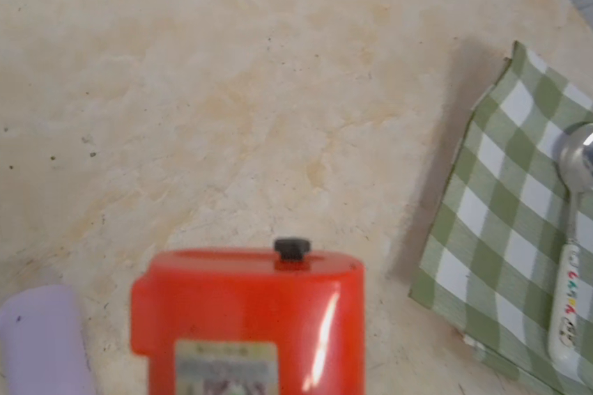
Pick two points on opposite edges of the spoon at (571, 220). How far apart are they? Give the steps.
Actual size ≈ 16.7 cm
Edges: (550, 357), (586, 124)
Size in the image = √((586 − 550)² + (357 − 124)²) = 236 px
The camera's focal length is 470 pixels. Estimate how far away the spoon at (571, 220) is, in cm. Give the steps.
Distance = focal length × actual size ÷ size in the image = 470 × 16.7 ÷ 236 = 33.3 cm
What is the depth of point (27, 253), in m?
0.256
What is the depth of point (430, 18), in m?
0.403
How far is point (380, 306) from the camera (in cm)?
29.4
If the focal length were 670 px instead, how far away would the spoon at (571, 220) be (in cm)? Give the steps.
Distance = focal length × actual size ÷ size in the image = 670 × 16.7 ÷ 236 = 47.4 cm
